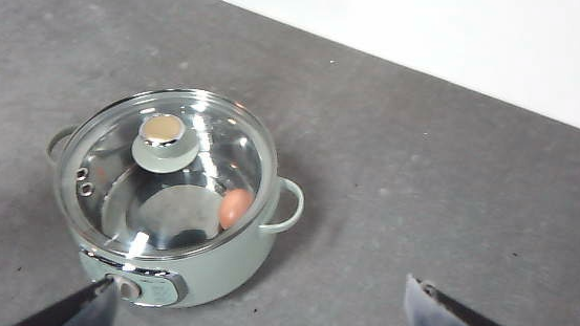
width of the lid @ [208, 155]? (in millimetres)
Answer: 234 mm.
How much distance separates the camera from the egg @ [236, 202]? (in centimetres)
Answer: 55.8 cm.
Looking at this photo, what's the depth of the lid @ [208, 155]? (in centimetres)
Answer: 60.9 cm.
